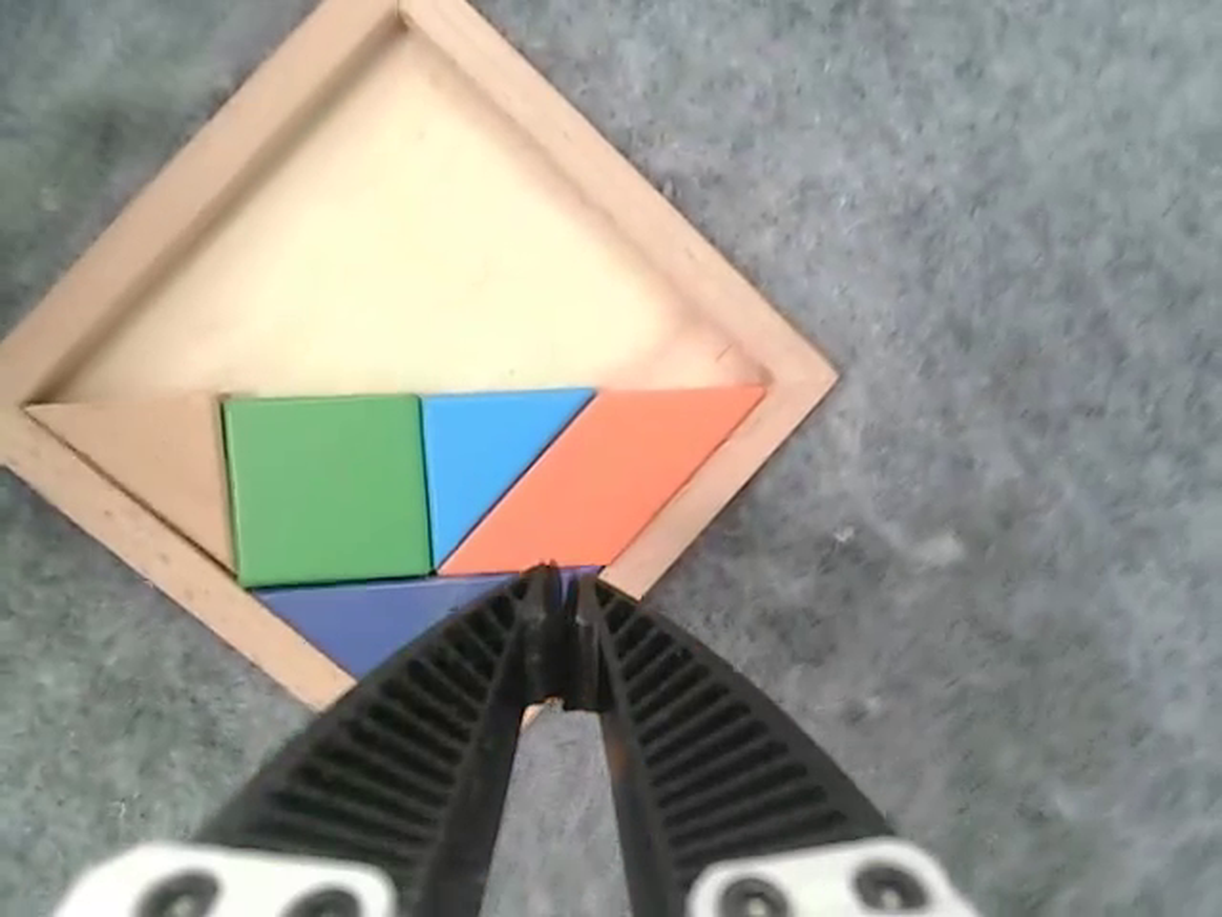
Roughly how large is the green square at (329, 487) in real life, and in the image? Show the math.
Actual span ≈ 3.6 cm
Endpoints: (231, 494), (424, 481)
Span in pixels = √((424 - 231)² + (494 - 481)²) = 193 px
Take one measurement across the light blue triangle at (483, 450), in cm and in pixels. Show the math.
Actual span ≈ 2.4 cm
Endpoints: (425, 397), (515, 480)
Span in pixels = √((515 - 425)² + (480 - 397)²) = 122 px
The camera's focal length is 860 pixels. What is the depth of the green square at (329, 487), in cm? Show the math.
Distance = focal length · actual span / span in pixels = 860 · 3.6 / 193 = 16.0 cm
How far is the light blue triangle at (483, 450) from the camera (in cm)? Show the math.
Distance = focal length · actual span / span in pixels = 860 · 2.4 / 122 = 16.9 cm
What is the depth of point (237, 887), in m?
0.071
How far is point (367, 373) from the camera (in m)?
0.174
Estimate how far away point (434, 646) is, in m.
0.109
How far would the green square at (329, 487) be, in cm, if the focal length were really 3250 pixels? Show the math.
Distance = focal length · actual span / span in pixels = 3250 · 3.6 / 193 = 60.6 cm
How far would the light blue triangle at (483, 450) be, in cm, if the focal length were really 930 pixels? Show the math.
Distance = focal length · actual span / span in pixels = 930 · 2.4 / 122 = 18.3 cm
